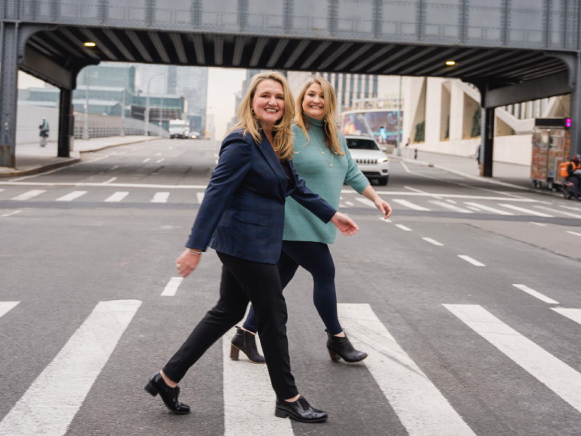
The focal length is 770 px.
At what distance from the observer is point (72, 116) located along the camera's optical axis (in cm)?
4148

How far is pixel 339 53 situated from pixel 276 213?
28.9 meters

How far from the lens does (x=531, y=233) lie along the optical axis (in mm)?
15154

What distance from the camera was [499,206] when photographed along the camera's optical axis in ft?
72.9

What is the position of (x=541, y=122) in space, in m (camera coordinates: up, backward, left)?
(3.91, -31.62, -10.23)

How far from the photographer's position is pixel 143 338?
5.98 metres

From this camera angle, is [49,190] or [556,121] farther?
[556,121]

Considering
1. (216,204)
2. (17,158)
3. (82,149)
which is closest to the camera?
(216,204)

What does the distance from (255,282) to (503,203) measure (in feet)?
66.9

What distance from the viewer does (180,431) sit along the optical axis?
407 cm

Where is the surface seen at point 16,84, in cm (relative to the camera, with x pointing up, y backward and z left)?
(477, -2768, 982)

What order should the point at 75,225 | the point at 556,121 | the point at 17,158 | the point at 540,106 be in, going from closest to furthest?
1. the point at 75,225
2. the point at 556,121
3. the point at 17,158
4. the point at 540,106

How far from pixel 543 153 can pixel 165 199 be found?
56.6 feet

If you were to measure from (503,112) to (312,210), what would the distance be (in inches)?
2506

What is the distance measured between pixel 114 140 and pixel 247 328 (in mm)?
66837

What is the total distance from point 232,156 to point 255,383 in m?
1.63

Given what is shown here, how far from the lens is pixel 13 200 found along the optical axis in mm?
18658

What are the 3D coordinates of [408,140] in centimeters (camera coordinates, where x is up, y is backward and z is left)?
(764, -7693, -1171)

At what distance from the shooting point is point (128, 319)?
6.64 metres

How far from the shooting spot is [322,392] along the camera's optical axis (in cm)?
480

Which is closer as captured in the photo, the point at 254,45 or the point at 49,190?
the point at 49,190

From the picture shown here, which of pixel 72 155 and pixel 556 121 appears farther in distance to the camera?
pixel 72 155

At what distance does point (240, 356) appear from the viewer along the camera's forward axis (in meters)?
5.63
